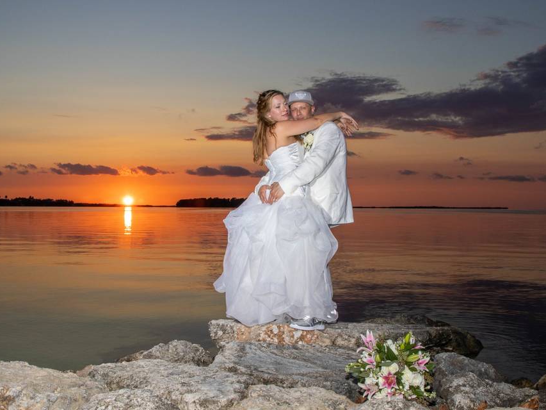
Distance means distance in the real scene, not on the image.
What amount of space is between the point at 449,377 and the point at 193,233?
28.3m

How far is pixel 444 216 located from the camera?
7795cm

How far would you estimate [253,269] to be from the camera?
6618 mm

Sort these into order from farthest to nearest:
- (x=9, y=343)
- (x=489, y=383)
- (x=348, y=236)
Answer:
1. (x=348, y=236)
2. (x=9, y=343)
3. (x=489, y=383)

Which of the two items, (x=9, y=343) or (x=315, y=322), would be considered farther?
(x=9, y=343)

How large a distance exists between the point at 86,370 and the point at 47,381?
130cm

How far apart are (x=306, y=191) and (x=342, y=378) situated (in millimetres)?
2262

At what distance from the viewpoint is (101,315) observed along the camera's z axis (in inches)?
468

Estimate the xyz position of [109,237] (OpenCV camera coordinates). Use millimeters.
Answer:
(-8870, 1750, 30716)

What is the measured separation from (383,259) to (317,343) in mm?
14730

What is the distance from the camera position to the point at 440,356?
6627 millimetres

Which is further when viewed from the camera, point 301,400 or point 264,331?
point 264,331

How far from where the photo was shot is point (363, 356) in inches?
190

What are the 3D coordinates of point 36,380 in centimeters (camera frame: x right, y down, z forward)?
(-222, 165, 533)

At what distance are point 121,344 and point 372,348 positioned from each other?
639 centimetres

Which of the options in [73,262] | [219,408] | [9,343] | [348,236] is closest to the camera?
[219,408]

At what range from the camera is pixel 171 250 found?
75.6 feet

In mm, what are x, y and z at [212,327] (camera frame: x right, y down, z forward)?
(-734, 1479, 6870)

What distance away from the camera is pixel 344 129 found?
6806 mm

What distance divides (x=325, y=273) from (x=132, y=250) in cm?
1784

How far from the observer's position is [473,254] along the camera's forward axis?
23.3 m

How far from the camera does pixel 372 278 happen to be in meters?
16.2
